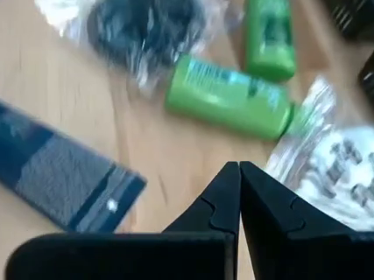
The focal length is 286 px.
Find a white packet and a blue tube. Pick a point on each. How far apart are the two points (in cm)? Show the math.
White packet: pixel (356, 175), depth ≈ 17.9 cm
Blue tube: pixel (30, 165), depth ≈ 13.9 cm
Offset across the image ≈ 18.0 cm
Depth offset = 17.9 − 13.9 = 4.0 cm
Straight-line distance = √(offset across the image² + depth offset²) = √(18.0² + 4.0²) = 18.4 cm
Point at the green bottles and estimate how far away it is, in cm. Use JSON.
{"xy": [232, 96], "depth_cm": 18.1}
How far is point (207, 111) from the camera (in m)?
0.179
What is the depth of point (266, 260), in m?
0.071
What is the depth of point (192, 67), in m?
0.183
